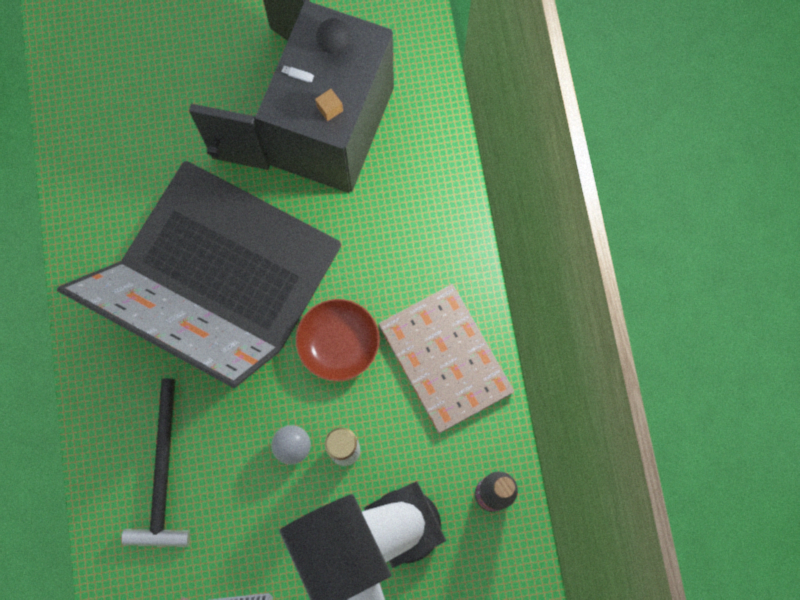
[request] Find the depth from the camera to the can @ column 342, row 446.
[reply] approximately 1.69m
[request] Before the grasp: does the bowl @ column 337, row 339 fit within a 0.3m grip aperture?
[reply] yep
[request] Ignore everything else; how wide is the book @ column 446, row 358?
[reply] approximately 0.15m
